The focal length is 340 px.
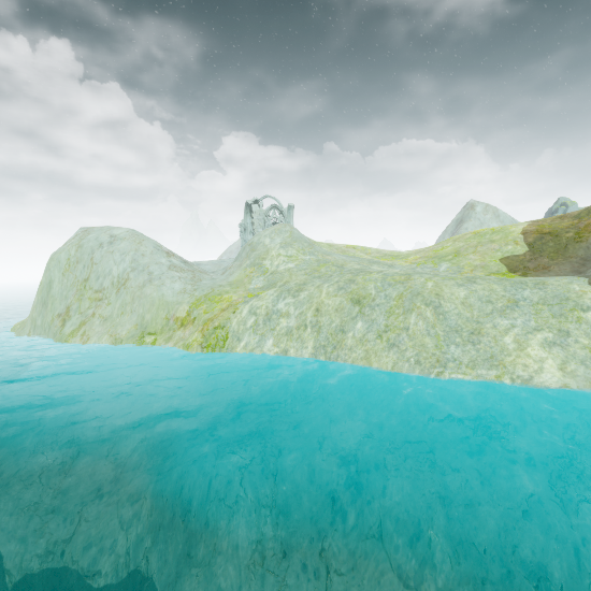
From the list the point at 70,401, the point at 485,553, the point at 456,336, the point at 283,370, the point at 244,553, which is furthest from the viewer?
the point at 70,401

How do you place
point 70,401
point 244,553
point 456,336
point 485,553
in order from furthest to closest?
point 70,401
point 456,336
point 244,553
point 485,553

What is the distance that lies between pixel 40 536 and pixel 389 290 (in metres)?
18.6

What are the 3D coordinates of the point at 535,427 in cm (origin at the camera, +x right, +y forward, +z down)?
(763, 1051, 420)

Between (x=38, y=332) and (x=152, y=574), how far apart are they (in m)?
22.1

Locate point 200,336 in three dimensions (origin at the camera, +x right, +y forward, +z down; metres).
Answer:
(-5.44, 19.77, 2.44)

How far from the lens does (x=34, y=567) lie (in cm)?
1316

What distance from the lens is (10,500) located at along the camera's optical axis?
14614 mm

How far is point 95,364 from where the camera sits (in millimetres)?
20833

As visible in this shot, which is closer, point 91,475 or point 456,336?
point 456,336

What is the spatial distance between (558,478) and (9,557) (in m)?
19.7

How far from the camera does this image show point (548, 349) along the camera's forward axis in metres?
12.6

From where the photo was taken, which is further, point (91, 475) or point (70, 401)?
point (70, 401)

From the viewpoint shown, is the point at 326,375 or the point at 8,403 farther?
the point at 8,403

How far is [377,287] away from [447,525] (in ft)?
35.6

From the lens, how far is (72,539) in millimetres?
13735

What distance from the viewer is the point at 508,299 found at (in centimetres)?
1510

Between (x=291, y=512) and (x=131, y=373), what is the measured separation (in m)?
13.1

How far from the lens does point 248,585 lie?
10.0 metres

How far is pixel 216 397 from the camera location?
16792 mm

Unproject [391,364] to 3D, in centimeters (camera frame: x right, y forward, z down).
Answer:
(409, 1434, 298)

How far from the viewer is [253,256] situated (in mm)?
26708

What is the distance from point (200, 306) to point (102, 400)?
24.6 feet
